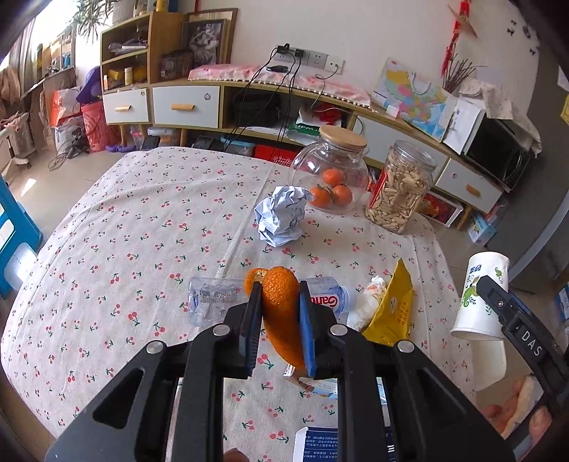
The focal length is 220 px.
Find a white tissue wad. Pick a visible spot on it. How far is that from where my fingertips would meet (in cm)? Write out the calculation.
Where the fingertips would meet: at (279, 292), depth: about 13.1 cm
White tissue wad: at (279, 214), depth: about 27.9 cm
Forward = object depth - fingertip depth = 27.9 - 13.1 = 14.8 cm
Right of the fingertips: about 0.0 cm
Down from the fingertips: about -6.2 cm
Total distance = sqrt(forward^2 + right^2 + down^2) = sqrt(14.8^2 + 0.0^2 + (-6.2)^2) = 16.0 cm
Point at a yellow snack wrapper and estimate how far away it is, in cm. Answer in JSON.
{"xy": [388, 328], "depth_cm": 22.3}
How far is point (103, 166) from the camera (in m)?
0.923
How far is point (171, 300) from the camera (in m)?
0.226
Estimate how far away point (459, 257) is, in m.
0.860
